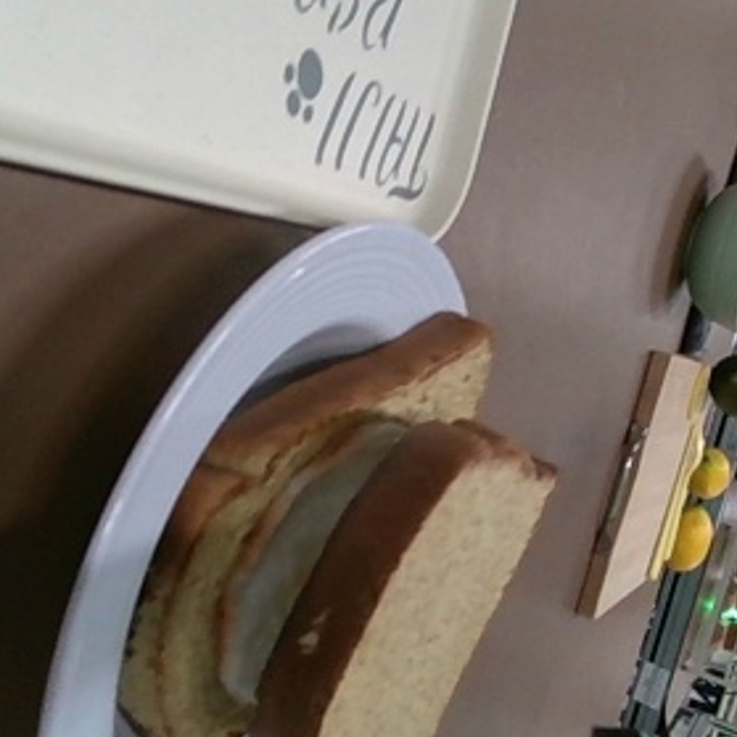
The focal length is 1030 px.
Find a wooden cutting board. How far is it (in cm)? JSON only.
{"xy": [664, 439], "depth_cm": 93.0}
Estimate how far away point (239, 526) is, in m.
0.267
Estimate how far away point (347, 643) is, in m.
0.239
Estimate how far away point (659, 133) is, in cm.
66.2
